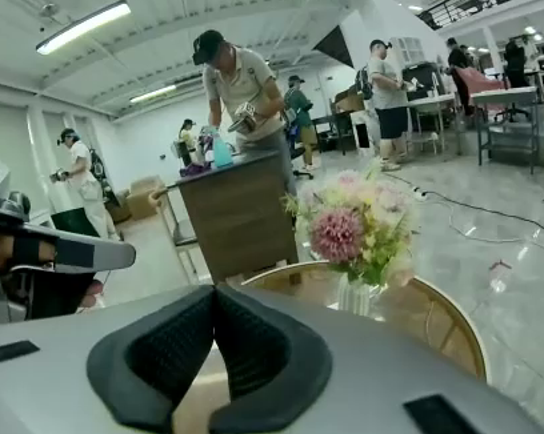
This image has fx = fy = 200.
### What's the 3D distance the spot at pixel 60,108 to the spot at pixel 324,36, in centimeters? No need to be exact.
Just about 559 centimeters.

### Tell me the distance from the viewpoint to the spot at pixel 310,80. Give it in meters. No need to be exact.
4.25 meters, roughly.

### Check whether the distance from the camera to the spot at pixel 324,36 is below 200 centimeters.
no

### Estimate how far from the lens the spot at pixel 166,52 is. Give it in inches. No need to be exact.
That's 96 inches.

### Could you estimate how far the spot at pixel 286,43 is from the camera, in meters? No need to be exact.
Its depth is about 3.42 meters.

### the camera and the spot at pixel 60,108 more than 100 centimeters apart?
yes

